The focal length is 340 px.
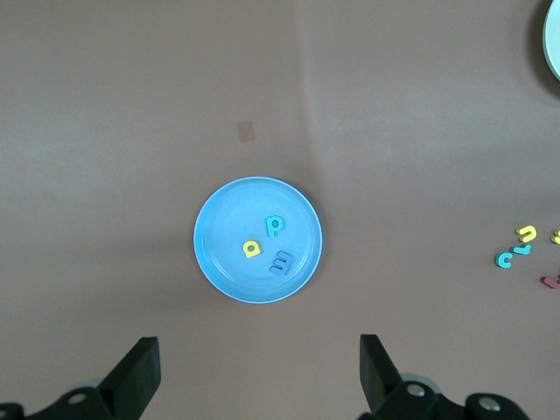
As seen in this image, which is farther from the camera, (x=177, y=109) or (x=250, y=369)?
(x=250, y=369)

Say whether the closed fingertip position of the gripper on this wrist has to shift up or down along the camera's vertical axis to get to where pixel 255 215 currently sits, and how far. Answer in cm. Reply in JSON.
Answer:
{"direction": "up", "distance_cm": 5.9}

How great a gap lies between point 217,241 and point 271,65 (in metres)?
0.285

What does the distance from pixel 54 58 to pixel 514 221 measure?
76.3 centimetres

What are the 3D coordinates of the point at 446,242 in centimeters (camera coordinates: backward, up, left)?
(-54.2, -4.7, -26.3)

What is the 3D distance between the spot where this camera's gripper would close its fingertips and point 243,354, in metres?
0.444

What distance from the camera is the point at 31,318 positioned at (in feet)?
1.856

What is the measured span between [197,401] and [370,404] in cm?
54.8

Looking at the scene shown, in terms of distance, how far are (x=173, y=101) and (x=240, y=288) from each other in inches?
12.18

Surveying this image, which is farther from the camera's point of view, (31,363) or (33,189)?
(31,363)

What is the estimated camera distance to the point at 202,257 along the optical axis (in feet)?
1.738

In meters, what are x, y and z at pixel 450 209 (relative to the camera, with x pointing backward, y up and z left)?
(-0.536, 0.007, -0.266)

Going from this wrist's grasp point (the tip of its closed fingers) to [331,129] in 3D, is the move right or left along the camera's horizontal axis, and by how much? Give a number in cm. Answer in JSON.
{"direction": "right", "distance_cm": 8.5}

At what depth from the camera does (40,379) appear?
1.900 feet

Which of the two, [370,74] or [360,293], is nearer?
[370,74]

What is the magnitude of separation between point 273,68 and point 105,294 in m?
0.454

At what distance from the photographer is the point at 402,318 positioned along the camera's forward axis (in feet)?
1.830

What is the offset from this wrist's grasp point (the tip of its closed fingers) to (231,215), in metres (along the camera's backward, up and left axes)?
(-0.371, 0.059, 0.071)

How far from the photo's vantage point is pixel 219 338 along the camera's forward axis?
56.6cm

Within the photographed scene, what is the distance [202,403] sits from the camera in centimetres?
58.1

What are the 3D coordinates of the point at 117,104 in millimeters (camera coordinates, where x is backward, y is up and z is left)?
(-523, 170, 256)

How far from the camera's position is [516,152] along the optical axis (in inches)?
20.62

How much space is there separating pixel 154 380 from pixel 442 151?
0.515 metres

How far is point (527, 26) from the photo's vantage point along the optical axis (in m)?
0.501

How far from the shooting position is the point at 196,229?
0.520 m
